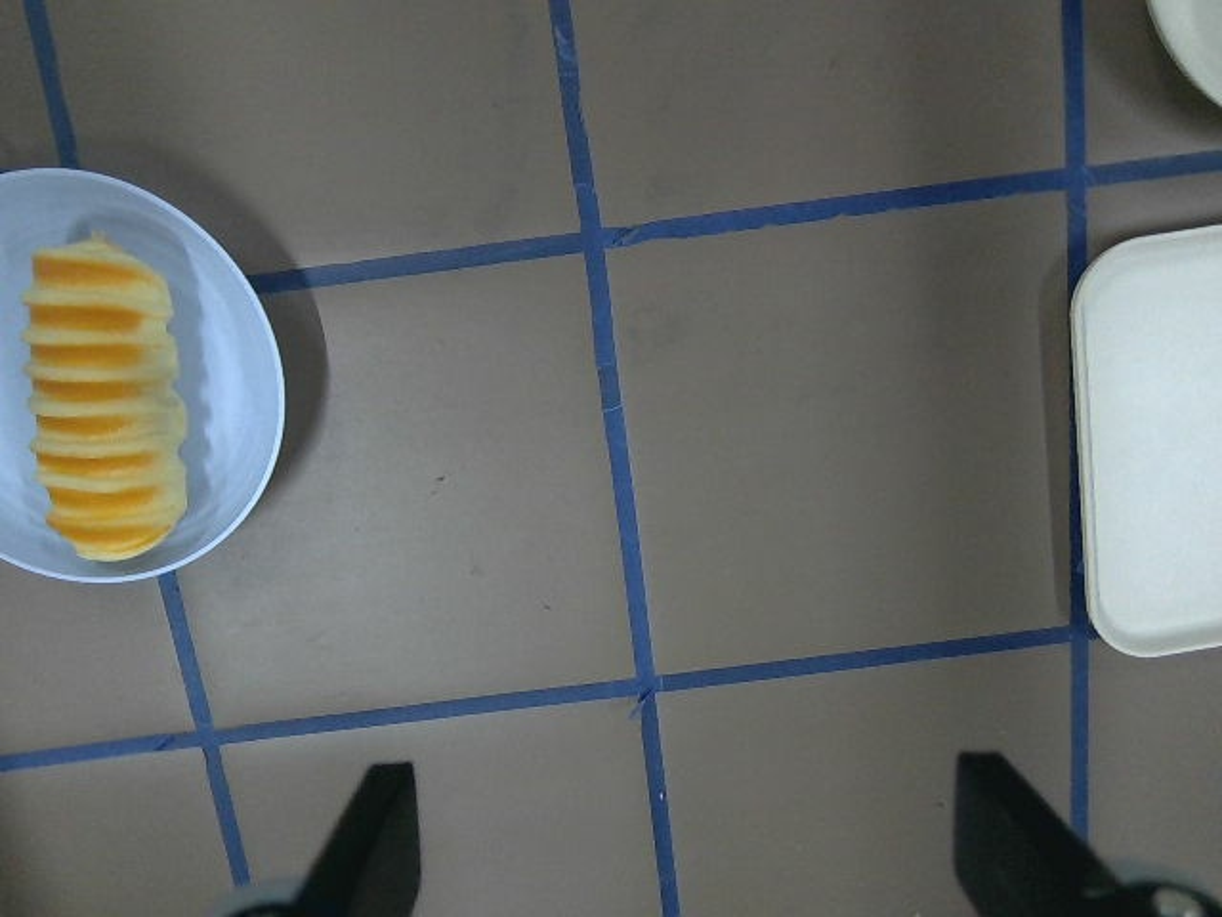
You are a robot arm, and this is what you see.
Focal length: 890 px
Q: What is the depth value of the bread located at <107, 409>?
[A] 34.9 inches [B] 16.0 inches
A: [B] 16.0 inches
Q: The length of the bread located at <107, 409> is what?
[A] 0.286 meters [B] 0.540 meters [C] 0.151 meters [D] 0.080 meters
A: [C] 0.151 meters
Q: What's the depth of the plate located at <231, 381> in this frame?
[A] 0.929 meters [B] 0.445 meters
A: [B] 0.445 meters
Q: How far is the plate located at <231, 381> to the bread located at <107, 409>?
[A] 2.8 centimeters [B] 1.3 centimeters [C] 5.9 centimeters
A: [C] 5.9 centimeters
